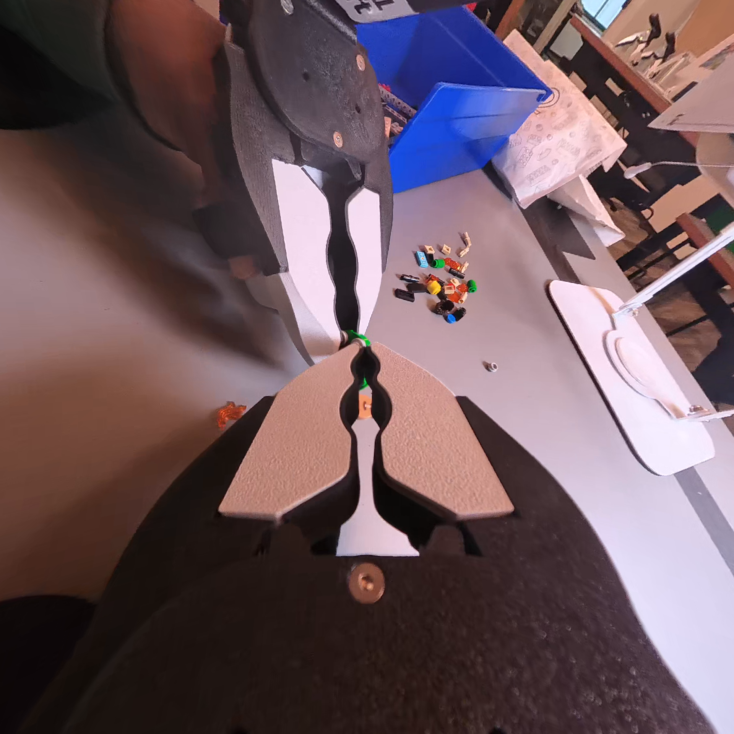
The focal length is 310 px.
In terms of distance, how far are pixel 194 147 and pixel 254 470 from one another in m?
0.15

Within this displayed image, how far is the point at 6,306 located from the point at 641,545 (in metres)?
0.42

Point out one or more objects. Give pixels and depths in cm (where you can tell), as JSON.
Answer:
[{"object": "lone grey stud", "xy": [491, 366], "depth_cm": 25.1}, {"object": "blue bin", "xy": [457, 119], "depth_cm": 26.3}, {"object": "green assembly", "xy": [355, 338]}]

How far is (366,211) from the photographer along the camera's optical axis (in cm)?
15.5

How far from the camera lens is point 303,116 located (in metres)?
0.12

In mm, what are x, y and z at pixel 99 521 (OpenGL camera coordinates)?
(-103, -60, -119)

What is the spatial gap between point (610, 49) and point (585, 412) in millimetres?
2066

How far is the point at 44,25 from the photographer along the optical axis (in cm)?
14.3

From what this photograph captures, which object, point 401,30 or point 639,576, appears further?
point 401,30

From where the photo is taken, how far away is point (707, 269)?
1213 millimetres

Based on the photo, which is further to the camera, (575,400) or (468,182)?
(468,182)

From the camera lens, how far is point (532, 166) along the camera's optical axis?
0.41 metres

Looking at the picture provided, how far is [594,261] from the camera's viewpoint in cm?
46.3

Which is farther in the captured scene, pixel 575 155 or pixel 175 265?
pixel 575 155

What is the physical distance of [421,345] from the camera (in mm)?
234

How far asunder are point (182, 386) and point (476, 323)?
229mm

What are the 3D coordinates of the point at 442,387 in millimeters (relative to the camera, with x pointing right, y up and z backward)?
(25, -7, -100)

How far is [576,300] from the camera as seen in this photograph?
368 millimetres
